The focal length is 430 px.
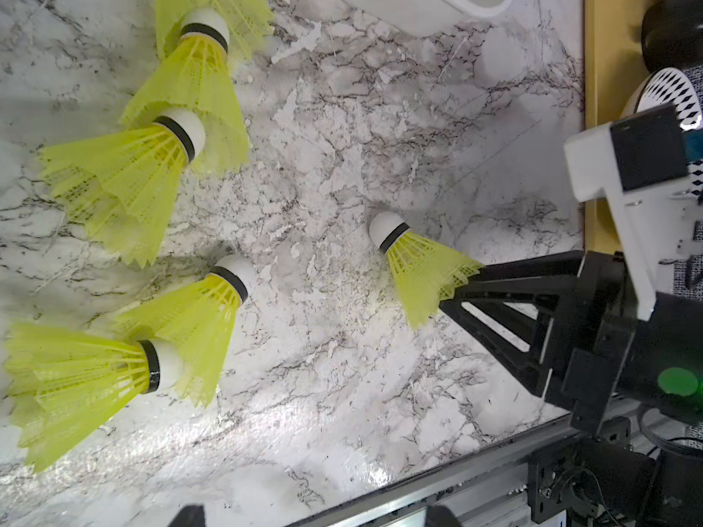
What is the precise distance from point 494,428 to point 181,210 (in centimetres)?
34.5

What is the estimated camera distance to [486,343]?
0.27m

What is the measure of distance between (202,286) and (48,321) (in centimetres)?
7.8

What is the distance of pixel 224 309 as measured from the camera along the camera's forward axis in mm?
226

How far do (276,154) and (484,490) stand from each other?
0.35 meters

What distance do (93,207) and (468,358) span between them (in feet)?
1.05

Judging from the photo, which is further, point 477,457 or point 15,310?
point 477,457

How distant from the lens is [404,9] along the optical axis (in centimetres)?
30.0

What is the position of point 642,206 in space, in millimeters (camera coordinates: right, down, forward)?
(135, -24, 220)

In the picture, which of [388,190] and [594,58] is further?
[594,58]

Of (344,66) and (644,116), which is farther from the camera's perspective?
(344,66)

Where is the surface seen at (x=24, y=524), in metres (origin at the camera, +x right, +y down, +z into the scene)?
(-0.167, 0.124, 0.198)

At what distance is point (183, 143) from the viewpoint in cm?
21.5

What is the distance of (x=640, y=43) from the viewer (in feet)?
1.84

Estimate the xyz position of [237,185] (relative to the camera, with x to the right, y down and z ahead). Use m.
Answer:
(-0.072, -0.045, 0.263)

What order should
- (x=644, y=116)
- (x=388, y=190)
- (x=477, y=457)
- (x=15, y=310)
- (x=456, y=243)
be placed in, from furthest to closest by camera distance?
(x=477, y=457) → (x=456, y=243) → (x=388, y=190) → (x=644, y=116) → (x=15, y=310)

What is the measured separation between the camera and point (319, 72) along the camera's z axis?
29.6 cm

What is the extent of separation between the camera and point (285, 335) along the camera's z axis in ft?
0.94

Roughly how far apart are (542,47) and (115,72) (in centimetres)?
39.5

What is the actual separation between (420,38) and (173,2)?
0.665 feet

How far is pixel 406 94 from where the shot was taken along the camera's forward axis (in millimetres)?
345

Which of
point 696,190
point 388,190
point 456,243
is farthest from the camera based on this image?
point 456,243

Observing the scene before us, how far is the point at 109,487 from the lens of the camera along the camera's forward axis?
0.22 m
